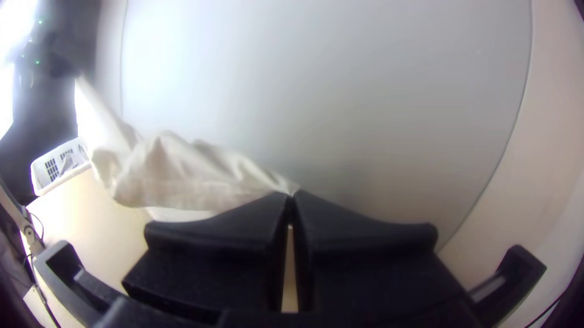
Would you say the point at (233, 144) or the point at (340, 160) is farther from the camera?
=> Of the pair the point at (233, 144) and the point at (340, 160), the one farther out is the point at (233, 144).
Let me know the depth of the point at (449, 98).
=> The distance between the camera and the point at (449, 98) comes out to 47cm.
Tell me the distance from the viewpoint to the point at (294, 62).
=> The camera is separated from the point at (294, 62) by 58cm.
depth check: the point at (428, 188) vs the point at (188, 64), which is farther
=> When the point at (428, 188) and the point at (188, 64) are compared by camera distance, the farther is the point at (188, 64).
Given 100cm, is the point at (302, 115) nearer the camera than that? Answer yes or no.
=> yes
